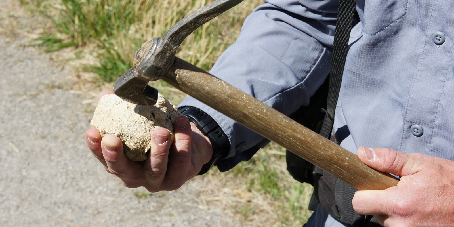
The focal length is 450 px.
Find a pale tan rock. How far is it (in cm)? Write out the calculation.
Location: (133, 122)
Edge pixels: (92, 120), (172, 124)
Size in the image = √((172 - 92)² + (124 - 120)²) = 80 px
True size ≈ 7.9 cm
Depth = focal length · true size / size in the image = 450 · 7.9 / 80 = 44.4 cm
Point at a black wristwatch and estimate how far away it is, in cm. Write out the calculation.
Location: (210, 133)
Edge pixels: (195, 107), (221, 159)
Size in the image = √((221 - 195)² + (159 - 107)²) = 58 px
True size ≈ 6.1 cm
Depth = focal length · true size / size in the image = 450 · 6.1 / 58 = 47.3 cm
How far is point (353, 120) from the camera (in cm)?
47.9
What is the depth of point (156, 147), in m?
0.408
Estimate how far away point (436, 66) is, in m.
0.421
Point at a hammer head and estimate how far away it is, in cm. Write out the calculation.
Location: (144, 74)
Edge pixels: (128, 101), (162, 43)
Size in the image = √((162 - 128)² + (101 - 43)²) = 67 px
True size ≈ 5.7 cm
Depth = focal length · true size / size in the image = 450 · 5.7 / 67 = 38.3 cm
